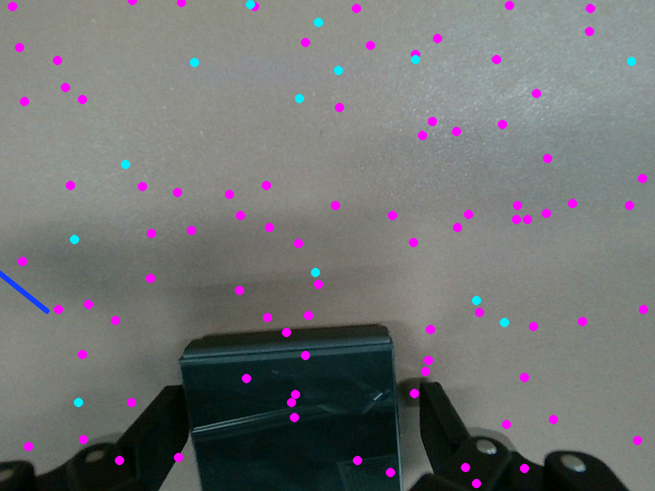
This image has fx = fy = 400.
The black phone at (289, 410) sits 1.5 inches from the gripper's fingertips.
